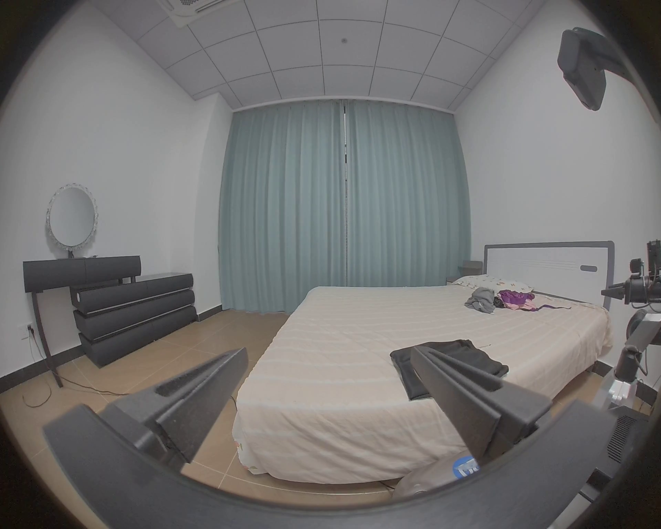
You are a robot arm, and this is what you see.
Could you estimate how far the point at (245, 299) is from the camera? Use a full sentence. -> The point at (245, 299) has a depth from the camera of 2.15 meters.
What is the distance between the camera and the point at (255, 319)? Use a full sentence. -> Measured from the camera, the point at (255, 319) is 1.94 meters away.
Which of the two, the point at (309, 329) or the point at (268, 272), is further from the camera? Use a full sentence. -> Of the point at (309, 329) and the point at (268, 272), the one farther from the camera is the point at (268, 272).
